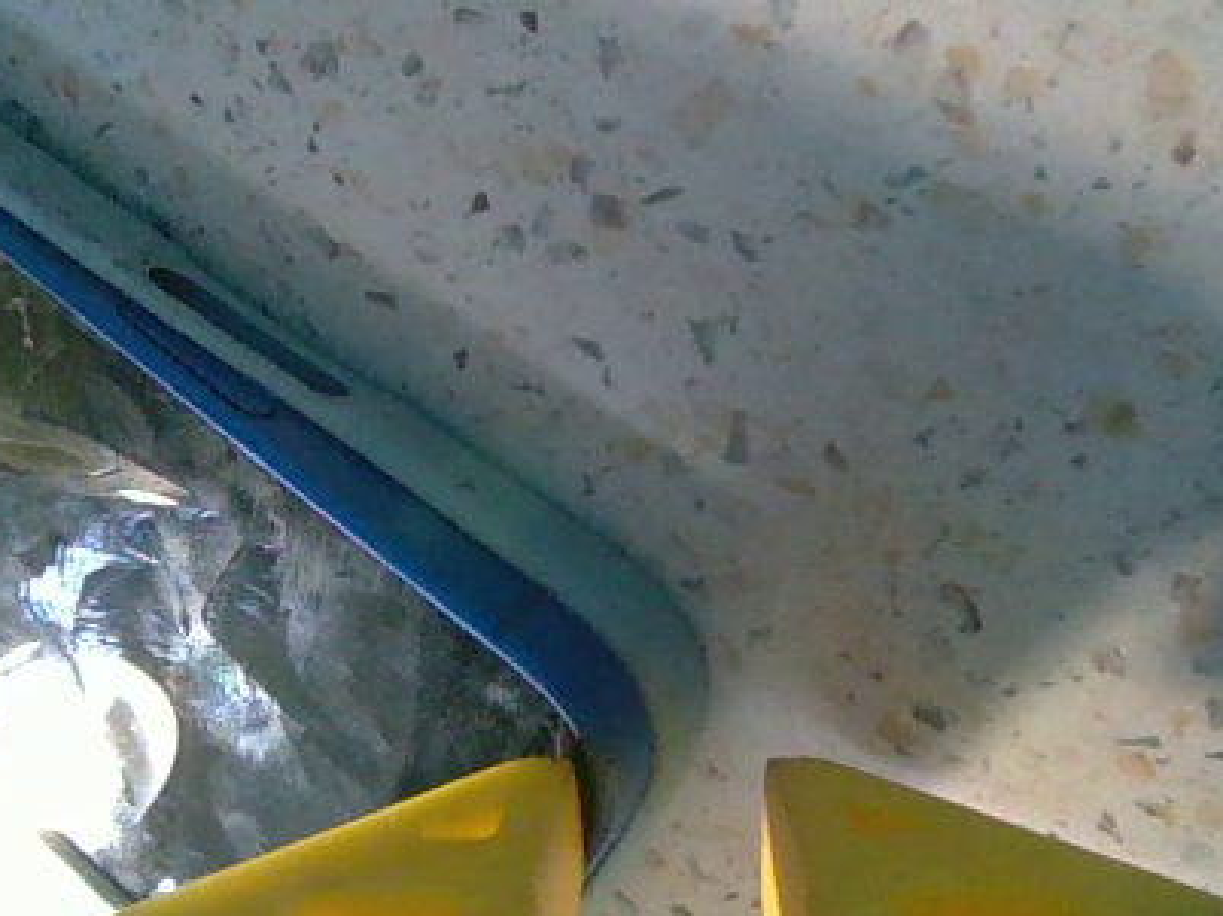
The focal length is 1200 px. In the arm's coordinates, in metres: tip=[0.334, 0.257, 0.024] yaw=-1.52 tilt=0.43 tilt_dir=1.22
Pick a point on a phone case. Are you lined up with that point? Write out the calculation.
Phone case: at (640, 643)
Going straight down, the gripper lands at: (713, 746)
Error right in the picture ≈ -0.004 m
Error up in the picture ≈ 0.010 m
Picture right, in the arm's axes = (cos(yaw), sin(yaw)) = (cos(-1.52), sin(-1.52)) = (0.051, -0.999)
Picture up, in the arm's axes = (-sin(yaw), cos(yaw)) = (0.999, 0.051)
Move = error right × picture right + error up × picture up = -0.004 × (0.051, -0.999) + 0.010 × (0.999, 0.051) = (0.010, 0.005) m
New position = tip + move = (0.334, 0.257) + (0.010, 0.005) = (0.344, 0.262) m
Distance to move = √(0.010² + 0.005²) = 0.011 m
Lined up (within 0.02 m)? 0.011 < 0.02, so yes
